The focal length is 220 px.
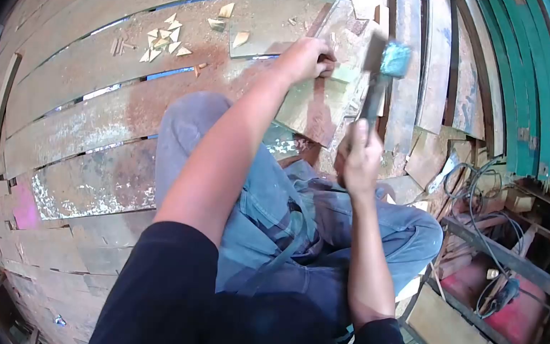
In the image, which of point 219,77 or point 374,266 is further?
point 219,77

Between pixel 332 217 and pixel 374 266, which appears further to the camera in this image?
pixel 332 217

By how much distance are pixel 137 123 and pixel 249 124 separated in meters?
0.377

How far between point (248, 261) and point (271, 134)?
300 mm

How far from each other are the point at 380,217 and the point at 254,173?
274mm

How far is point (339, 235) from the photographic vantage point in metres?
0.454

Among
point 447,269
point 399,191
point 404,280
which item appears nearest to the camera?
point 404,280

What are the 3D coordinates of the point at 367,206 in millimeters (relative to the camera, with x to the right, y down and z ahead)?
(140, 53, 311)

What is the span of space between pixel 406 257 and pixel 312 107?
37.6 centimetres

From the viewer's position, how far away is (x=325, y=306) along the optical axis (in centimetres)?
34.1

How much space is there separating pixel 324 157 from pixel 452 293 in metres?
0.783

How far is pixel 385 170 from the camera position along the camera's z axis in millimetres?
583

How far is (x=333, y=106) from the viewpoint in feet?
1.475

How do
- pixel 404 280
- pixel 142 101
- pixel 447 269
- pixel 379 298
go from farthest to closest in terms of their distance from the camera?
1. pixel 447 269
2. pixel 142 101
3. pixel 404 280
4. pixel 379 298

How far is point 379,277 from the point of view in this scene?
29.2 centimetres

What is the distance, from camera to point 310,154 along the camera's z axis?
53.5 centimetres

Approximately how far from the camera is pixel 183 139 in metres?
0.261

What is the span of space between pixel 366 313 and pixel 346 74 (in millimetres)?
447

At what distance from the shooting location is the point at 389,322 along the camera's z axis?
254 millimetres

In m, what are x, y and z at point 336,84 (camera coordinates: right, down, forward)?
(0.130, -0.191, 0.435)

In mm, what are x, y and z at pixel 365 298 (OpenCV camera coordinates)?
(140, 204, 288)

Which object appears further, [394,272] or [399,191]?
[399,191]

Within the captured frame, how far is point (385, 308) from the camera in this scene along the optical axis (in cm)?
27.2
